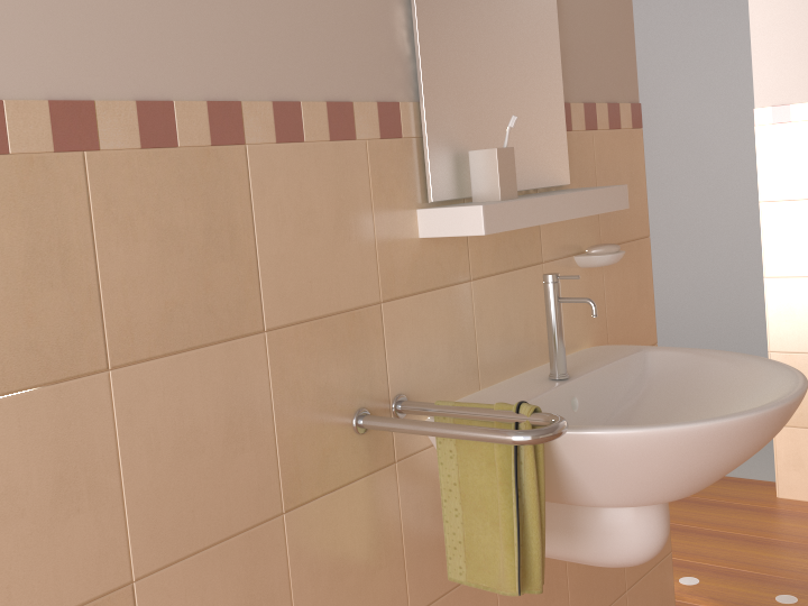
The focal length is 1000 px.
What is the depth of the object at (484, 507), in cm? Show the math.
Edges: (490, 443), (490, 591)
True span ≈ 23.4 cm
Span in the image = 591 − 443 = 148 px
Depth = focal length × true span ÷ span in the image = 1000 × 23.4 ÷ 148 = 158.1 cm
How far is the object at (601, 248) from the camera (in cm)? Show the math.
Edges: (586, 251), (620, 247)
True span ≈ 7.5 cm
Span in the image = √((620 − 586)² + (251 − 247)²) = 34 px
Depth = focal length × true span ÷ span in the image = 1000 × 7.5 ÷ 34 = 220.6 cm
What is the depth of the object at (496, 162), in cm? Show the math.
Edges: (511, 116), (512, 199)
True span ≈ 14.8 cm
Span in the image = √((512 − 511)² + (199 − 116)²) = 83 px
Depth = focal length × true span ÷ span in the image = 1000 × 14.8 ÷ 83 = 178.3 cm
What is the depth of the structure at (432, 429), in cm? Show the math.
Edges: (357, 411), (566, 429)
True span ≈ 31.9 cm
Span in the image = √((566 − 357)² + (429 − 411)²) = 210 px
Depth = focal length × true span ÷ span in the image = 1000 × 31.9 ÷ 210 = 151.9 cm
